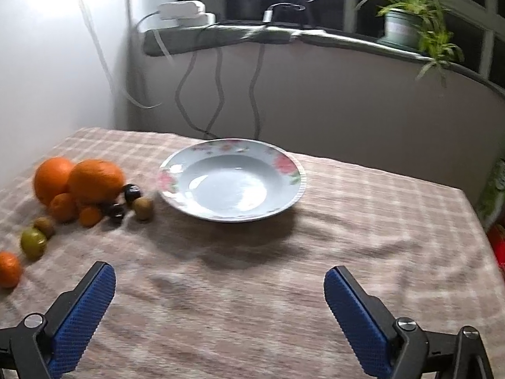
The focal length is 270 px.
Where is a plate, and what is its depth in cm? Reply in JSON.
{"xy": [229, 179], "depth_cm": 35.6}
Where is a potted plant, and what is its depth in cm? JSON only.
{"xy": [410, 20], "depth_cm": 42.8}
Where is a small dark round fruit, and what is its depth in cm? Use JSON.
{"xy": [130, 191], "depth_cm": 32.0}
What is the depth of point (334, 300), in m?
0.095
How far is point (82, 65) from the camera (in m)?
0.527
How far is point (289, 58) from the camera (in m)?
0.573
